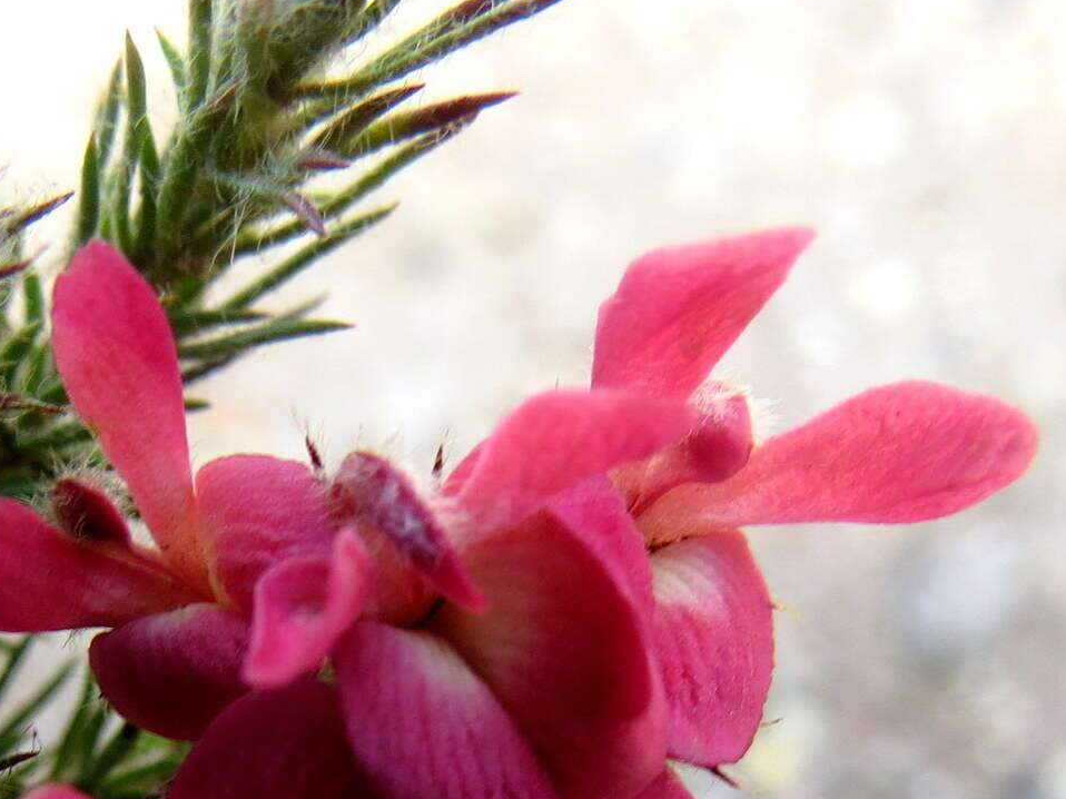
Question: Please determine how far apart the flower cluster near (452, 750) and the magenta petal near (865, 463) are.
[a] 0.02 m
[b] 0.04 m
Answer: a

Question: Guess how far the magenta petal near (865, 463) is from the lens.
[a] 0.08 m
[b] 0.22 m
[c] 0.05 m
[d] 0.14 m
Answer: a

